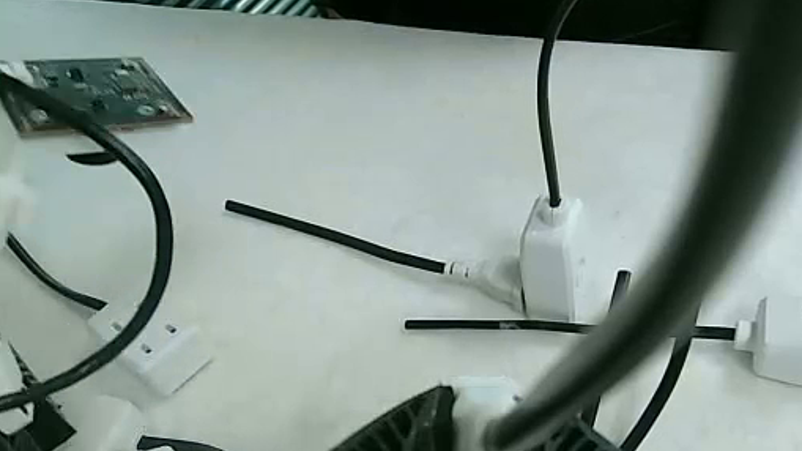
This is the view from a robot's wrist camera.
1. Relative to the white socket block at (550, 253), is the small white plug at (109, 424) up or down in the image?
Down.
2. To place the small white plug at the white socket block at (550, 253), which direction across the image would it travel, left or right?
Right.
3. Is the width of the white socket block at (550, 253) shorter than 47 millimetres?
Yes.
